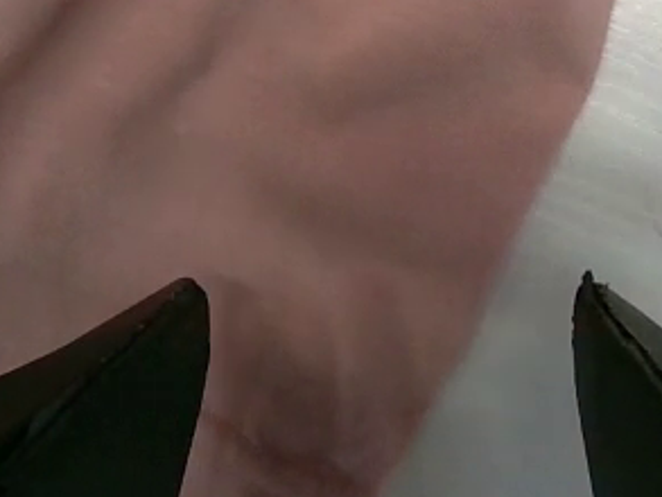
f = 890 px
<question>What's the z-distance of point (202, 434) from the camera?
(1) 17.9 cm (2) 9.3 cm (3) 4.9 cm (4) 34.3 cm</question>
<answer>1</answer>
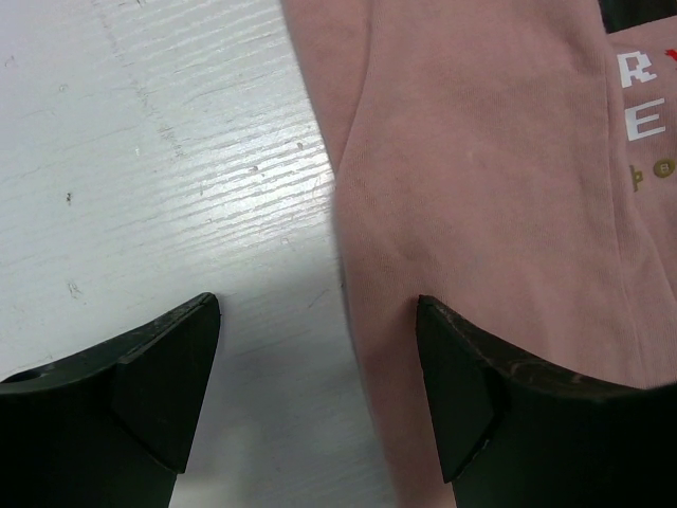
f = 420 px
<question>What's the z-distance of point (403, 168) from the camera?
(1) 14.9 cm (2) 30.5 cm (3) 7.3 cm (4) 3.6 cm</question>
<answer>1</answer>
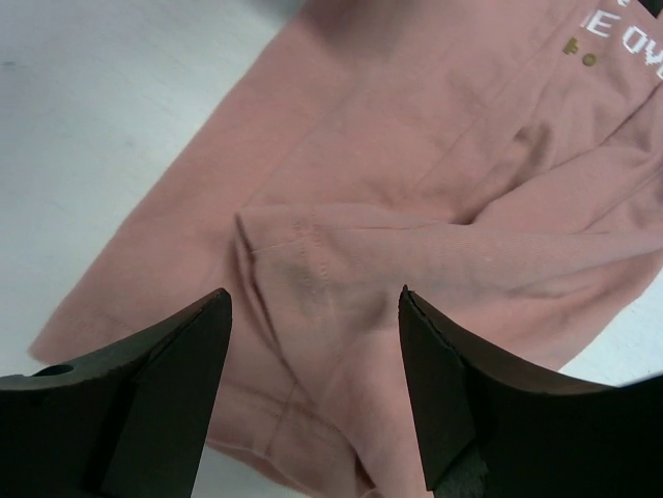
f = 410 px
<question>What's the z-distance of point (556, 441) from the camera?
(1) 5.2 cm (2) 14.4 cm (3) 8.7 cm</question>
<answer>1</answer>
